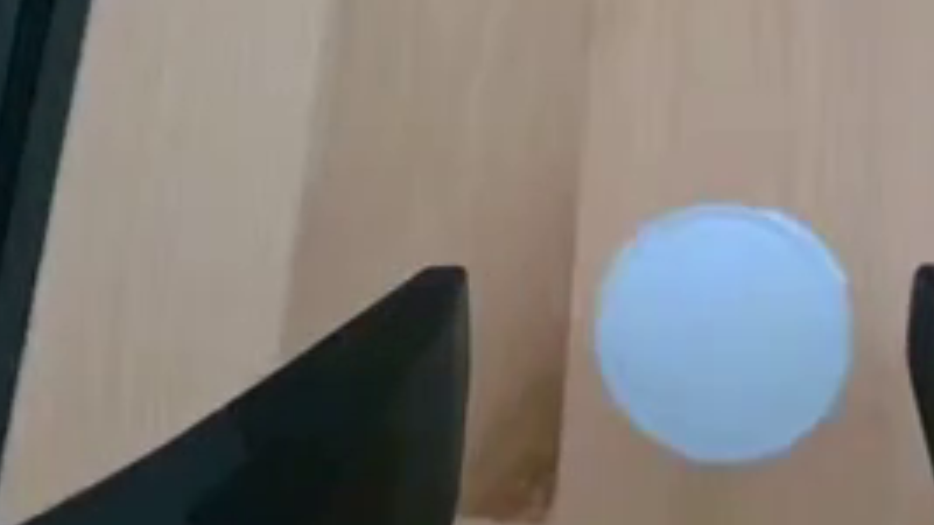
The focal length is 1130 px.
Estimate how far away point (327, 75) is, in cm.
19.3
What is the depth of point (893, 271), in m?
0.173
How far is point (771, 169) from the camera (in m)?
0.180
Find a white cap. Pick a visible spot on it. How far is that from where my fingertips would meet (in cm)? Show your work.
Where the fingertips would meet: at (689, 306), depth: about 10.9 cm
White cap: at (725, 313), depth: about 11.6 cm
Ahead = object depth - fingertip depth = 11.6 - 10.9 = 0.7 cm
Right of the fingertips: about 0.4 cm
Down from the fingertips: about 0.2 cm
Total distance = sqrt(ahead^2 + right^2 + down^2) = sqrt(0.7^2 + 0.4^2 + 0.2^2) = 0.8 cm
